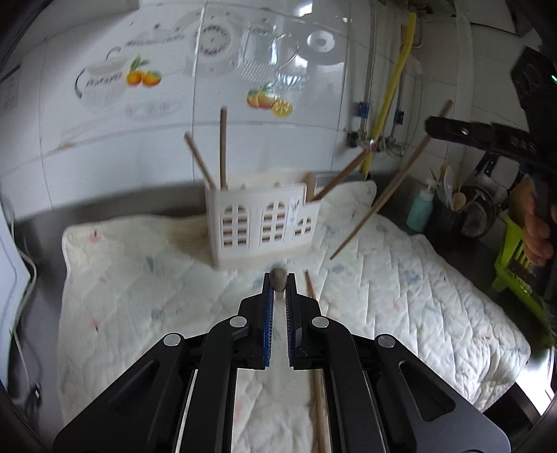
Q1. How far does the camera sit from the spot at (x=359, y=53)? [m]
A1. 0.377

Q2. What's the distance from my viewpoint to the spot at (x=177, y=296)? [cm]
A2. 27.9

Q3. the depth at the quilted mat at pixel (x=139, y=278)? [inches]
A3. 11.4

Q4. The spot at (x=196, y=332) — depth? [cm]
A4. 23.5

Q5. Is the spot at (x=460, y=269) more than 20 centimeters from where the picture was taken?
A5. Yes

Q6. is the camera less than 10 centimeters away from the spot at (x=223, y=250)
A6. No

